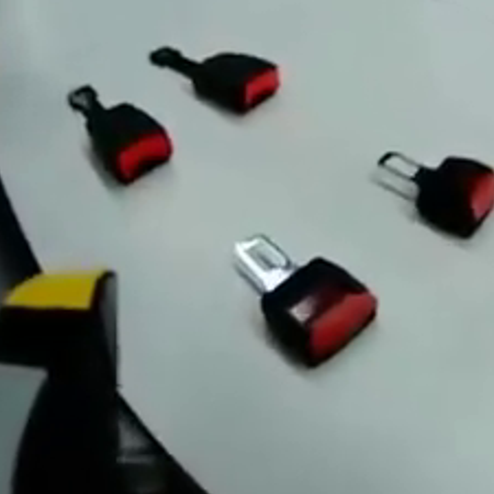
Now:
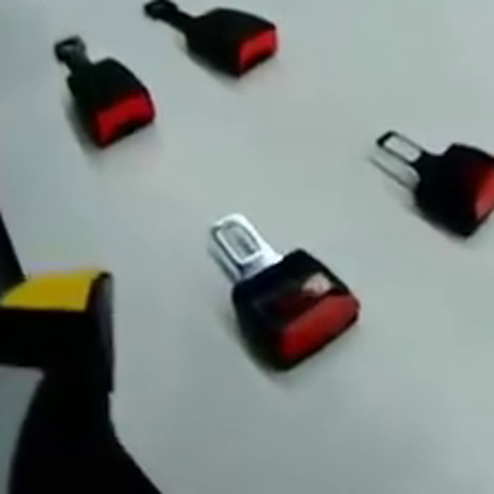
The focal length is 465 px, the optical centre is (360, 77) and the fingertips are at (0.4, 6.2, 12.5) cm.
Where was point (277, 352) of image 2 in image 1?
[306, 349]
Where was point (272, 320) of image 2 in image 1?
[299, 321]
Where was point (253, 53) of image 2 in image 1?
[257, 92]
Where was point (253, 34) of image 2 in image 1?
[256, 74]
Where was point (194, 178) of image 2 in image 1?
[213, 207]
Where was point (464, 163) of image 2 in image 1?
[459, 173]
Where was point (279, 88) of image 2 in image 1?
[284, 122]
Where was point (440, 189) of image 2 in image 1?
[439, 199]
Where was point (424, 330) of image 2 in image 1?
[437, 324]
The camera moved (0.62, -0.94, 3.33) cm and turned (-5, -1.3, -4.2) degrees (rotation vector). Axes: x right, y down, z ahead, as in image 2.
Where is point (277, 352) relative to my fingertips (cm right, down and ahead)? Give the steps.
In image 1: (306, 349)
Lens distortion: significant, but it mostly cancels in the depth
Corrected for the turn = (306, 349) rotated by (5, 1.3, 4.2) degrees = (301, 292)
Shift in y = 292 - 352 = -60 px
Pixels from centre = 292 - 77 = 215 px
Depth = (focal length · move down - pixels from centre · move ahead) / shift = (465 · (-0.94) - 215 · 3.33) / (-60) = (-437.1 - 715.95) / (-60) = -1153.05 / (-60) = 19.2 cm
Right of the camera ≈ -4.0 cm
Down from the camera ≈ 13.2 cm
Offset = (right, down, depth) - fingertips = (-4.0, 13.2, 19.2) - (0.4, 6.2, 12.5) = (-4.4, 7.0, 6.7) cm
Is that point where the fingertips would close? no
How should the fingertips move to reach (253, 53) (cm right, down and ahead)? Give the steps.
In image 1: (257, 92)
Lens distortion: small
Corrected for the turn = (257, 92) rotated by (5, 1.3, 4.2) degrees = (269, 44)
Shift in x = 269 - 253 = 16 px
Pixels from centre = 269 - 360 = -91 px
Depth = (focal length · move right - pixels from centre · move ahead) / shift = (465 · 0.62 - (-91) · 3.33) / 16 = (288.3 - (-303.03)) / 16 = 591.33 / 16 = 37.0 cm
Right of the camera ≈ -8.7 cm
Down from the camera ≈ -1.9 cm
Offset = (right, down, depth) - fingertips = (-8.7, -1.9, 37.0) - (0.4, 6.2, 12.5) = (-9.1, -8.1, 24.5) cm
Is that point where the fingertips would close? no
